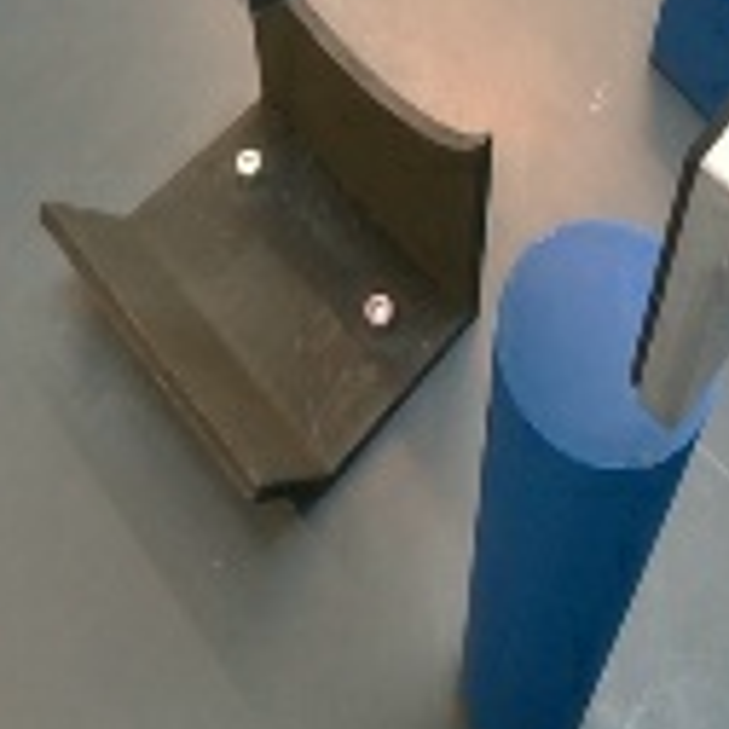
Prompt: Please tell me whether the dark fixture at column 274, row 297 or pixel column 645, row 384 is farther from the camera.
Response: dark fixture at column 274, row 297

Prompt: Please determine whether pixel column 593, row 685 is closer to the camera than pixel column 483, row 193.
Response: yes

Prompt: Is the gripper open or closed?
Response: Can't tell from this view

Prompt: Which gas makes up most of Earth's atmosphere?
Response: Nitrogen

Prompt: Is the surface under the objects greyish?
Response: Yes, it is

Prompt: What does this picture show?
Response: A dark angled holder with two shiny screws sits on a grey surface beside a blue cylinder, with part of a metallic piece at the right edge.

